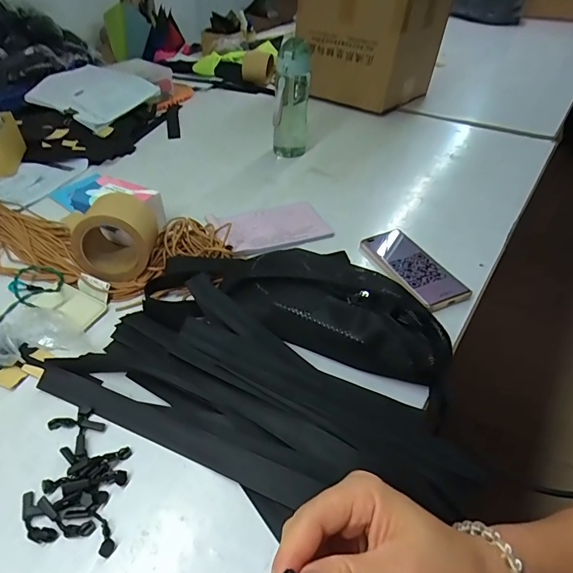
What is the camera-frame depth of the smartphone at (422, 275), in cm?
59.6
